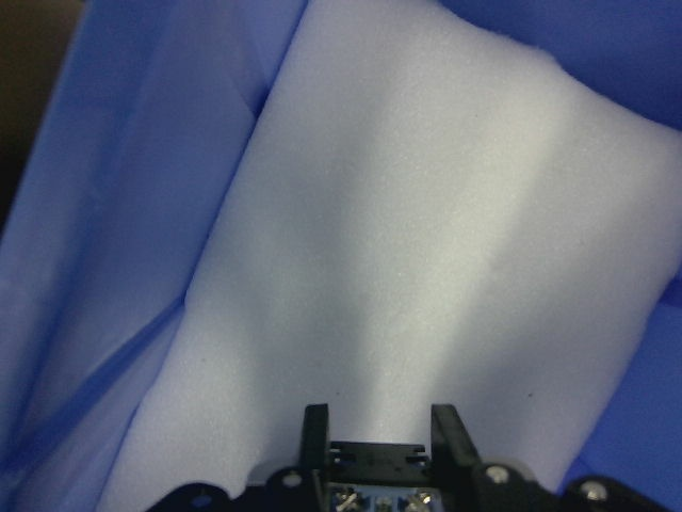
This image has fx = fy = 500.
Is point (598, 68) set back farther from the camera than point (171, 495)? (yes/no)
Yes.
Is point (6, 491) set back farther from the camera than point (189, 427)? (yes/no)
No.
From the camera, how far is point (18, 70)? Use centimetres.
19.1
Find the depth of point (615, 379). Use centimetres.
20.3
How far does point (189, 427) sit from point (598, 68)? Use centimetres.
20.3
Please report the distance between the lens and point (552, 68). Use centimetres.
18.4
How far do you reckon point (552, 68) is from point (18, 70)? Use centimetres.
20.4
